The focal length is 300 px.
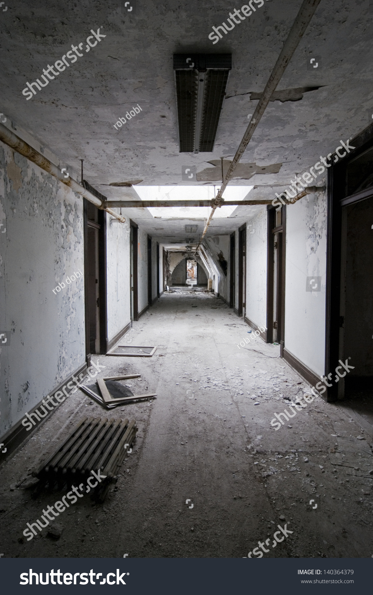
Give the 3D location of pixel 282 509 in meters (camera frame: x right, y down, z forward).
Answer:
(0.58, 1.28, 1.81)

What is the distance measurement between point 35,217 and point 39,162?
1.62 feet

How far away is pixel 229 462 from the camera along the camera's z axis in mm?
2254

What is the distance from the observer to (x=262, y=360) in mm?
4695

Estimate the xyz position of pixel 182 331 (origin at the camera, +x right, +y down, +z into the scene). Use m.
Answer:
(-0.09, 0.78, 6.79)

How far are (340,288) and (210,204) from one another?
7.00ft

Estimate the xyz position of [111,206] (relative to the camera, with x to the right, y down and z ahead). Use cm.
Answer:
(-108, -130, 433)

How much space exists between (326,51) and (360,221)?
246 centimetres

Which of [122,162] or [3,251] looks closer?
[3,251]

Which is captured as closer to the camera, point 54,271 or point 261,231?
point 54,271

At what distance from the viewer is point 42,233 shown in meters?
2.88

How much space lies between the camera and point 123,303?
6504 mm

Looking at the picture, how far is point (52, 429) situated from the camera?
2711mm

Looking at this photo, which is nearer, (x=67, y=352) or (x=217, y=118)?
(x=217, y=118)

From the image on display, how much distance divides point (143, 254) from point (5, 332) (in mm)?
7314

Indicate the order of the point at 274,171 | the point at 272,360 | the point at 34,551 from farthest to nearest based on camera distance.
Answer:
the point at 272,360, the point at 274,171, the point at 34,551

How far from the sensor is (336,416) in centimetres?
296

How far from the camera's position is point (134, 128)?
2549 millimetres

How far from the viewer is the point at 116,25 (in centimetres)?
148

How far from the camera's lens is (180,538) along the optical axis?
5.27ft

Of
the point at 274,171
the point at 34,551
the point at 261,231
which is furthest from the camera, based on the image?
the point at 261,231

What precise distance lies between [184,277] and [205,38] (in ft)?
73.4

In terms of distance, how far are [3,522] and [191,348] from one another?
3843mm
